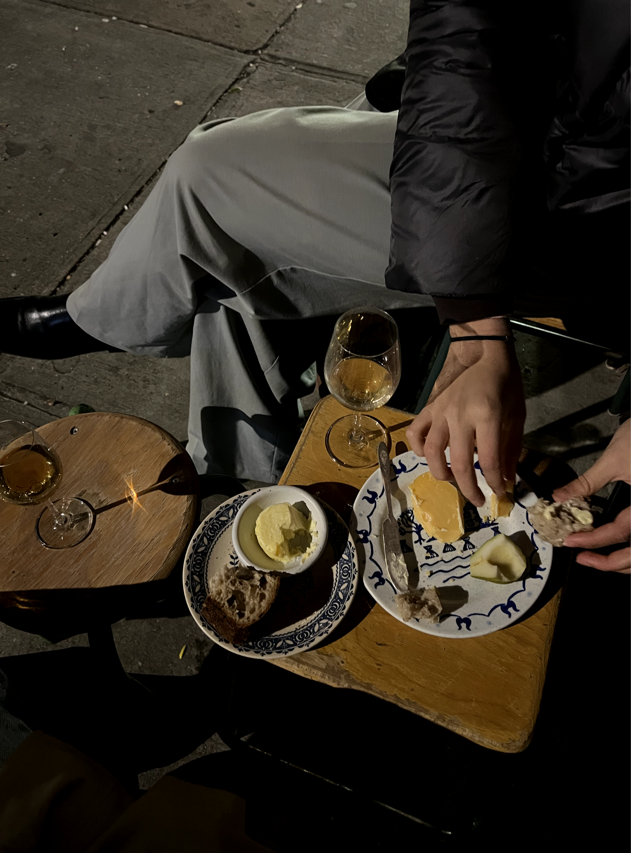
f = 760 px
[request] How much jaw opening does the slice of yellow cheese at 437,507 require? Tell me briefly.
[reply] Somewhere near 5.2cm.
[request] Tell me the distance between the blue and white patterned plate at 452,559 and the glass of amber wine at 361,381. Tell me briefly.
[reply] roughly 20.5cm
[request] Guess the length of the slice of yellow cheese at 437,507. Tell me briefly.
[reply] Looks like 7.4cm.
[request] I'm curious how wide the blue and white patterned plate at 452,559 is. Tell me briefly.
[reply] 20.5cm or so.
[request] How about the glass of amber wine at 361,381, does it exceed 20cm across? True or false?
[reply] False.
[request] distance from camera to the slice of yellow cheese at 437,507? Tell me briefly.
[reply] The depth is 77.4cm.
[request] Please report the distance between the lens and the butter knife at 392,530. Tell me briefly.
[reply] 77.2cm or so.
